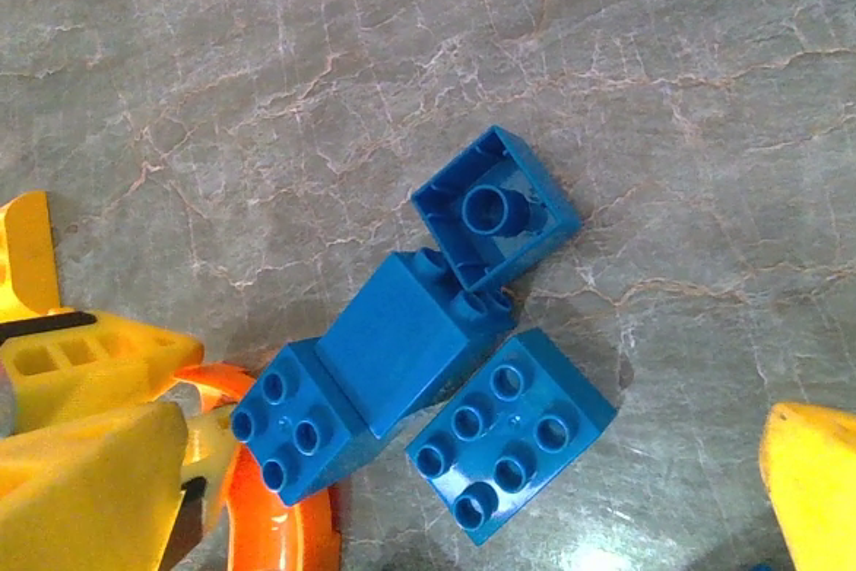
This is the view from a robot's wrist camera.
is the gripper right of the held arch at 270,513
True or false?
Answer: true
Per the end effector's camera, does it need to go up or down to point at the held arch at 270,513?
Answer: down
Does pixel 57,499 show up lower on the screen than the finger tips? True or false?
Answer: true
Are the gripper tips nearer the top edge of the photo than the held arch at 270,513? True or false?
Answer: true
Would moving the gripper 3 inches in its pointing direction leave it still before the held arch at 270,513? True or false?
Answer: false
